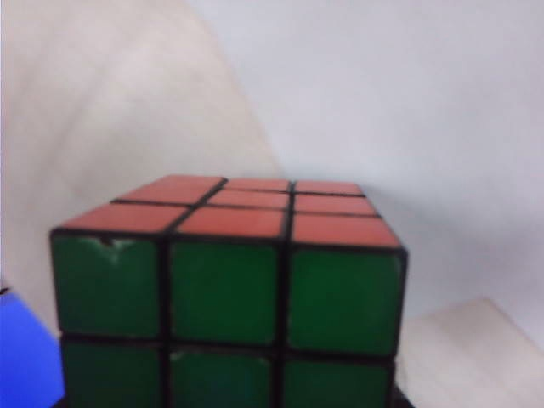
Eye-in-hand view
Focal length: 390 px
I want to know how far the cube located at (225,290) is from the camera. (in centimetres) Return JSON. Answer: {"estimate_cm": 6.5}
I want to know how far pixel (463,189) is from the camera. (in centimetres) Return JSON. Answer: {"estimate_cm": 11.2}
I want to know how far pixel (229,286) is from the camera. (in centimetres) Return JSON. Answer: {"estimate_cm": 6.5}
I want to know how far pixel (32,222) is from the camera. (in centimetres) Return JSON. Answer: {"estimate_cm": 17.0}
I want to know how far pixel (490,279) is from the camera. (in centimetres) Return JSON. Answer: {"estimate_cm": 11.4}
I want to know how far pixel (521,393) is from the camera. (in centimetres) Return JSON. Answer: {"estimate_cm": 11.7}
What's the depth of pixel (30,97) in this frame (centimetres)? Return JSON. Answer: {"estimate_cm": 15.6}
